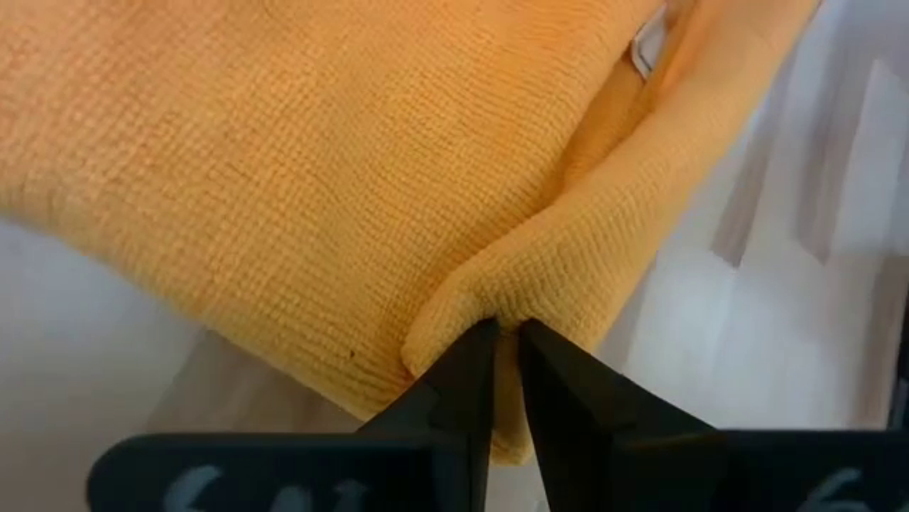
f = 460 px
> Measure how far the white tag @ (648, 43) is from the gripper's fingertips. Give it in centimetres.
9.4 cm.
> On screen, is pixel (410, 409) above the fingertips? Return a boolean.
False.
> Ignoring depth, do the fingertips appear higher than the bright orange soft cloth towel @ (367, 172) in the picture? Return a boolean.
False.
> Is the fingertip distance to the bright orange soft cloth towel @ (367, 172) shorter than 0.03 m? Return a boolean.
False
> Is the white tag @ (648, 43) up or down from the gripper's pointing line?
Up.
